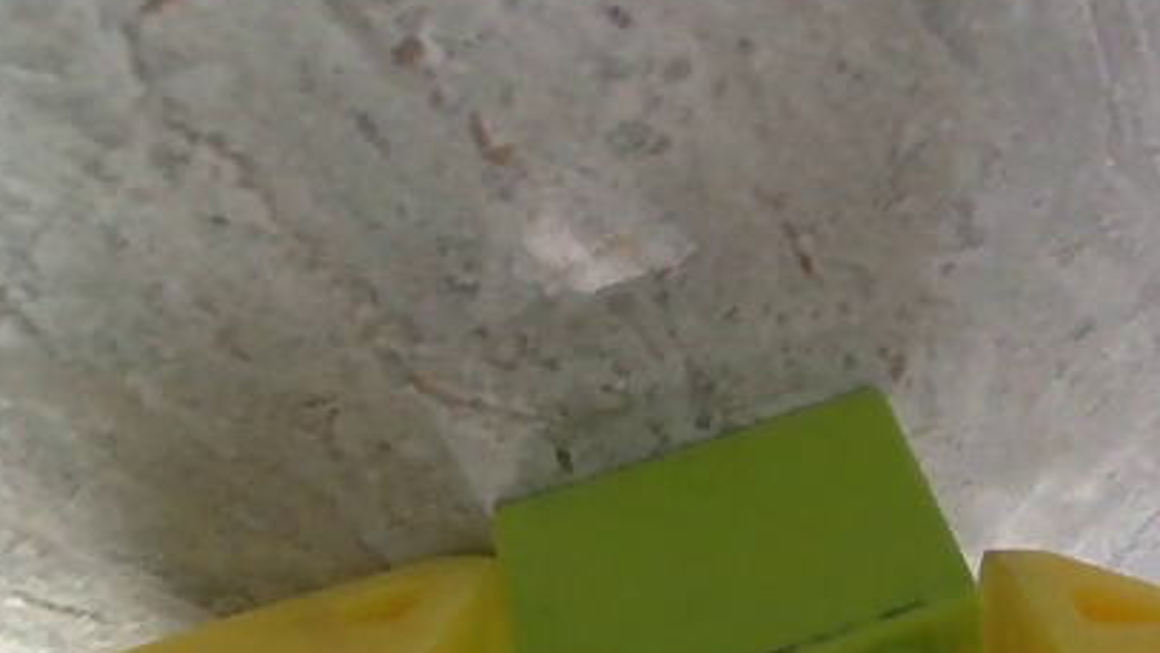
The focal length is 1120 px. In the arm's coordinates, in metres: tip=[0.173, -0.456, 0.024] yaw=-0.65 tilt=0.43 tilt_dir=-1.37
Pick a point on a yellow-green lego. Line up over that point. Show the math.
Yellow-green lego: at (711, 574)
Going straight down, the gripper lands at: (739, 610)
Offset right in the image ≈ -0.003 m
Offset up in the image ≈ 0.015 m
Image right, in the arm's axes = (cos(yaw), sin(yaw)) = (cos(-0.65), sin(-0.65)) = (0.796, -0.605)
Image up, in the arm's axes = (-sin(yaw), cos(yaw)) = (0.605, 0.796)
Move = offset right × image right + offset up × image up = -0.003 × (0.796, -0.605) + 0.015 × (0.605, 0.796) = (0.007, 0.014) m
Target = tip + move = (0.173, -0.456) + (0.007, 0.014) = (0.180, -0.442) m
Distance to move = √(0.007² + 0.014²) = 0.016 m
Lined up already (within 0.02 m)? 0.016 < 0.02, so yes
